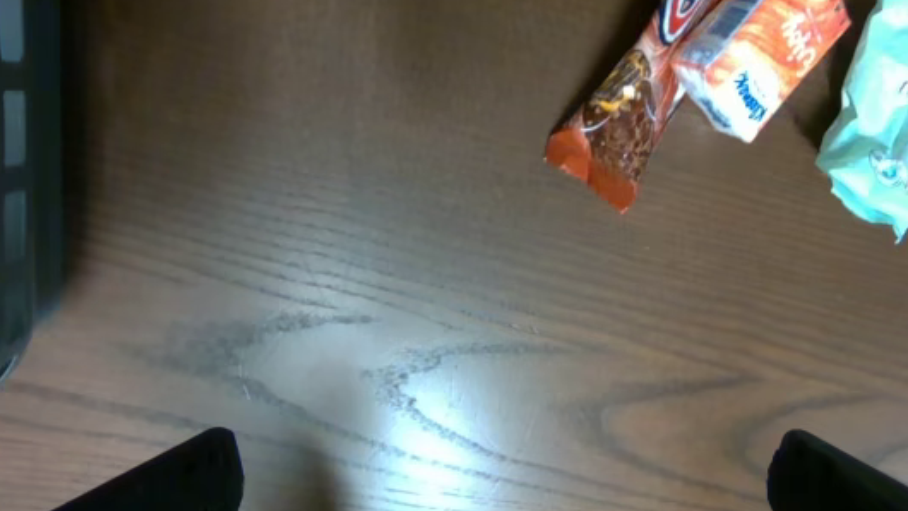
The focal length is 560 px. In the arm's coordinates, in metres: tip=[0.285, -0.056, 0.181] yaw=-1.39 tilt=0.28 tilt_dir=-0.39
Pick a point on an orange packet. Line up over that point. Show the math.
Orange packet: at (759, 42)
Spot straight below the gripper: (440, 248)
Offset right in the image ≈ 0.132 m
Offset up in the image ≈ 0.096 m
Image right, in the arm's axes = (cos(yaw), sin(yaw)) = (cos(-1.39), sin(-1.39)) = (0.180, -0.984)
Image up, in the arm's axes = (-sin(yaw), cos(yaw)) = (0.984, 0.180)
Move = offset right × image right + offset up × image up = 0.132 × (0.180, -0.984) + 0.096 × (0.984, 0.180) = (0.118, -0.113) m
New position = tip + move = (0.285, -0.056) + (0.118, -0.113) = (0.403, -0.169) m
Length of the move = √(0.118² + (-0.113)²) = 0.163 m
Lined up already (within 0.02 m)? 0.163 ≥ 0.02, so no
